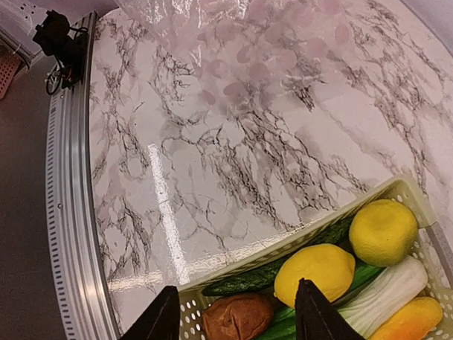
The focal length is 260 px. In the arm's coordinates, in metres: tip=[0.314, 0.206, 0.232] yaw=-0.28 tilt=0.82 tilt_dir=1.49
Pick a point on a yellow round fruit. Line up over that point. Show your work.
Yellow round fruit: pixel (324, 264)
Where the gripper would land: (269, 269)
Error right in the picture ≈ 0.057 m
Error up in the picture ≈ 0.005 m
Picture right, in the arm's axes = (cos(yaw), sin(yaw)) = (cos(-0.28), sin(-0.28)) = (0.961, -0.276)
Picture up, in the arm's axes = (-sin(yaw), cos(yaw)) = (0.276, 0.961)
Move = error right × picture right + error up × picture up = 0.057 × (0.961, -0.276) + 0.005 × (0.276, 0.961) = (0.056, -0.011) m
Goal = tip + move = (0.314, 0.206) + (0.056, -0.011) = (0.370, 0.195) m
Length of the move = √(0.056² + (-0.011)²) = 0.057 m
Lined up already (within 0.02 m)? 0.057 ≥ 0.02, so no
